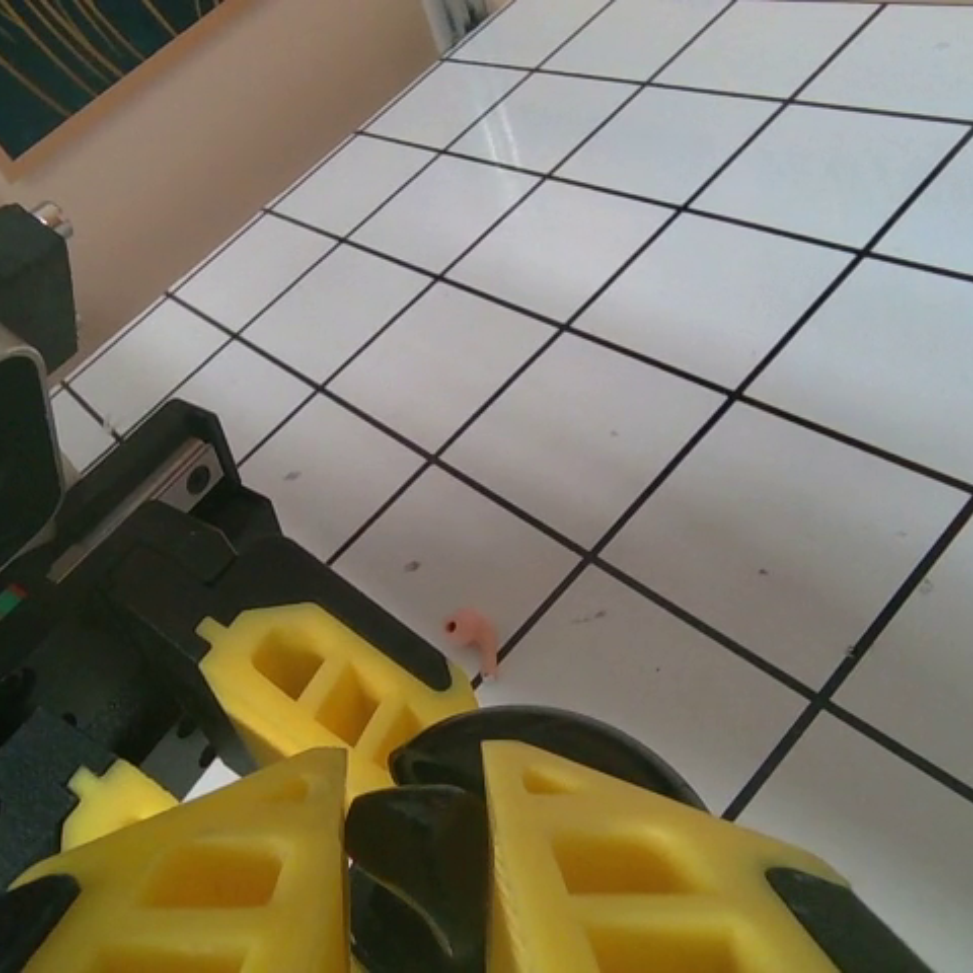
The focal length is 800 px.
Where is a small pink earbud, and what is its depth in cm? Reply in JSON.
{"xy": [467, 627], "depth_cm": 33.1}
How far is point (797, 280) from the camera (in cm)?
37.7
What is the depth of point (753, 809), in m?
0.255
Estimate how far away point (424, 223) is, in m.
0.522
